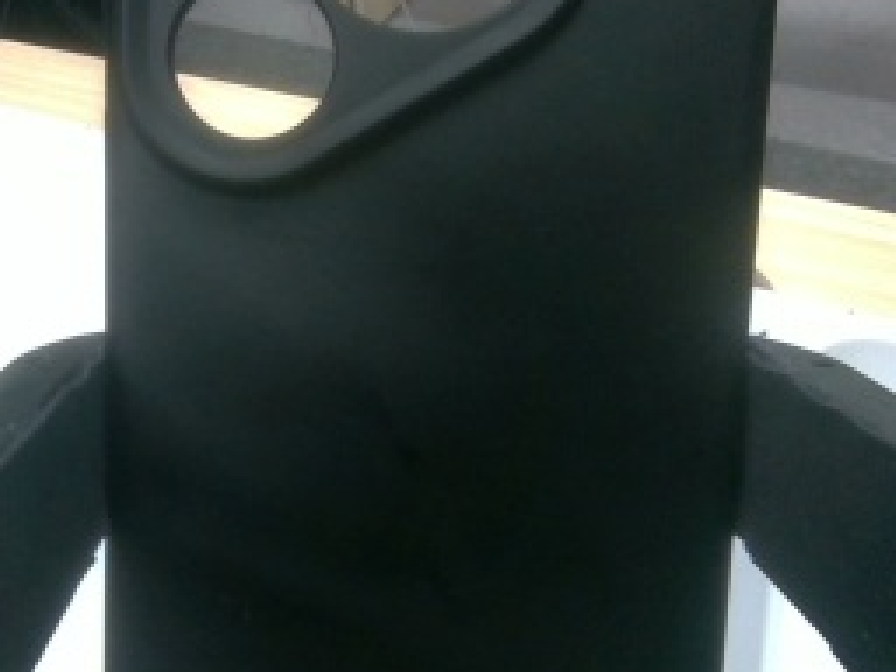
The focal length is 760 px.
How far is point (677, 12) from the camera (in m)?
0.074
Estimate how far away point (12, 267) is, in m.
0.368
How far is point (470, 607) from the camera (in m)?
0.083
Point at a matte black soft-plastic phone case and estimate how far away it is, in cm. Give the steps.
Location: (428, 288)
Opposite edges: (111, 316), (745, 320)
Size in pixels = sqrt((745 - 111)**2 + (320 - 316)**2) = 634 px
True size ~ 6.7 cm
Distance from the camera = focal length * true size / size in pixels = 760 * 6.7 / 634 = 8.0 cm
